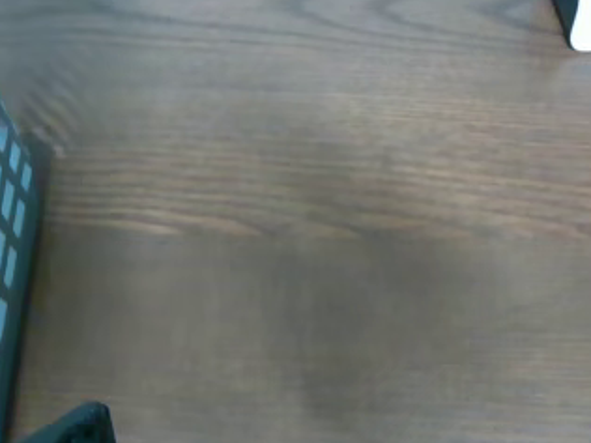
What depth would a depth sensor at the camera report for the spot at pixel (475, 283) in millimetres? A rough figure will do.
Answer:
I'd estimate 434 mm.
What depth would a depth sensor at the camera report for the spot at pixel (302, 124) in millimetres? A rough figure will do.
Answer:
I'd estimate 516 mm.
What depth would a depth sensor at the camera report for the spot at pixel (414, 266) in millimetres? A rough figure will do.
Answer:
I'd estimate 445 mm.
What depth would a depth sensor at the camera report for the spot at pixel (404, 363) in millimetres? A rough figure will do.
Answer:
I'd estimate 411 mm.
